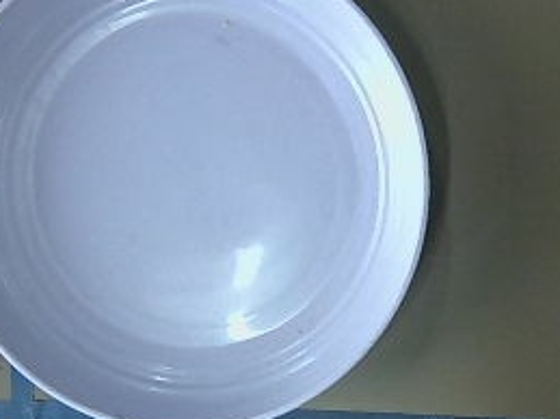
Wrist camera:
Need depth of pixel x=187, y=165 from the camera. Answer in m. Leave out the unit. 0.427
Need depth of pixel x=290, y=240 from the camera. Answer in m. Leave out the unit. 0.420
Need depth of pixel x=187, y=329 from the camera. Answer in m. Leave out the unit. 0.430
